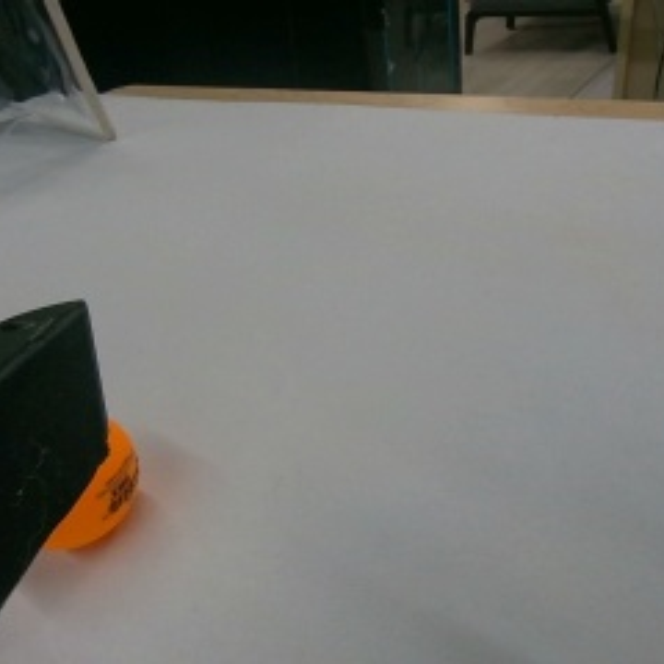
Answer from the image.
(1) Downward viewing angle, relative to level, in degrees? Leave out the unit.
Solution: 36
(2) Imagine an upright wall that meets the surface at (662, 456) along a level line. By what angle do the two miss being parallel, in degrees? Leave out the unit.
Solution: 90
